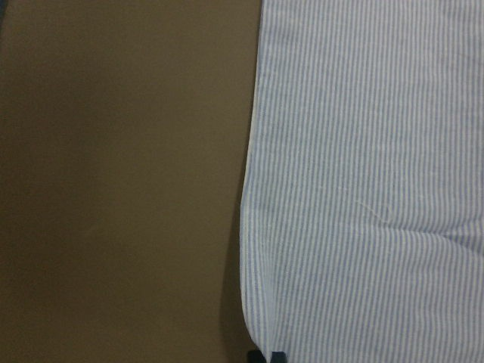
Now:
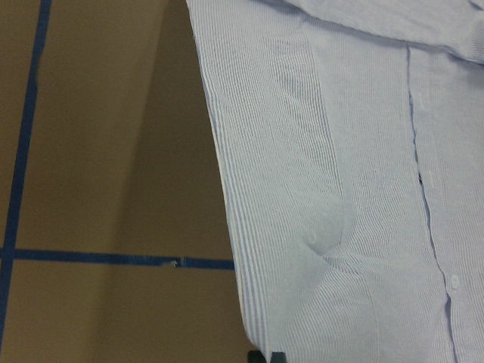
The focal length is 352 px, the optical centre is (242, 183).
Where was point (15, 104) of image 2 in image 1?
out of view
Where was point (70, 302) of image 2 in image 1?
out of view
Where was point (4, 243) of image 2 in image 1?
out of view
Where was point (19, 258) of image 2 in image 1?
out of view
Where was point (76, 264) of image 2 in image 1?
out of view
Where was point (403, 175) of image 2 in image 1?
out of view
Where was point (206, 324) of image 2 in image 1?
out of view
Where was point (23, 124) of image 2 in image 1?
out of view
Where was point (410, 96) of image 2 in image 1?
out of view
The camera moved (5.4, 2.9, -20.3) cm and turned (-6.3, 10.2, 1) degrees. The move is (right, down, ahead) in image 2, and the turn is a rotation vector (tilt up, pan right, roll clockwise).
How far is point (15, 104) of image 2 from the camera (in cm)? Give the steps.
Same point in image 1: out of view, so can't triangulate
Depth by eye: about 33.8 cm
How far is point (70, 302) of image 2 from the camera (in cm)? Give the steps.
Same point in image 1: out of view, so can't triangulate
Depth by eye: about 32.9 cm
